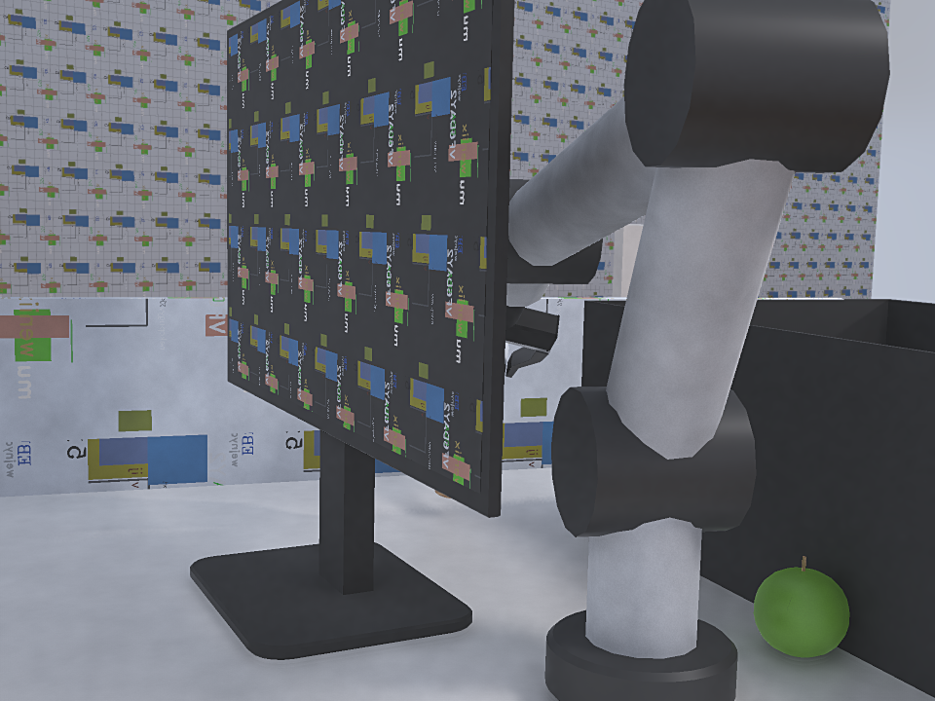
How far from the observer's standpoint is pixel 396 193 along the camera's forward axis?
27.61 inches

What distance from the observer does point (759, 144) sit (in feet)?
1.740

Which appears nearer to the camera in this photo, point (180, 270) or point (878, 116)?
point (878, 116)

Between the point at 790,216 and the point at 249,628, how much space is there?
5.197 m

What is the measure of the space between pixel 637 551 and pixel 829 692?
17.1 centimetres

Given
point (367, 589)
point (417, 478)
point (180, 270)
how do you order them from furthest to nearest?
point (180, 270) > point (367, 589) > point (417, 478)

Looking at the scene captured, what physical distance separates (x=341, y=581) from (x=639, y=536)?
0.280 meters

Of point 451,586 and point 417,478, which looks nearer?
point 417,478

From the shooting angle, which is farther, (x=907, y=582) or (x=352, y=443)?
(x=352, y=443)

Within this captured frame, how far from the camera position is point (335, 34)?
79.0cm

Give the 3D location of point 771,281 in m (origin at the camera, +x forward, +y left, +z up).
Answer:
(5.539, -1.534, 0.346)

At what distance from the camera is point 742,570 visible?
887 mm

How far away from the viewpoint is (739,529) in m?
0.889

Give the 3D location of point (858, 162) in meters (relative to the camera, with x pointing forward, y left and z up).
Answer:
(5.851, -2.082, 1.003)

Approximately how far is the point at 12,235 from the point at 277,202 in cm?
278.1

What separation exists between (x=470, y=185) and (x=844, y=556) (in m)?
0.393

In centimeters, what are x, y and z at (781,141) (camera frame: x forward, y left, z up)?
(53.1, -15.2, 10.1)

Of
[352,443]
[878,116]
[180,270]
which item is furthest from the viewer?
[180,270]

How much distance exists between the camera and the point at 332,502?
0.856 meters

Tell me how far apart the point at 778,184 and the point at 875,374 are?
0.244 meters

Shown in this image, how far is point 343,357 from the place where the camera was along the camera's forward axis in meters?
0.797

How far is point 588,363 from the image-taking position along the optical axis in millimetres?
1116

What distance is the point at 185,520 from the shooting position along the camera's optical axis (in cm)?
107.6
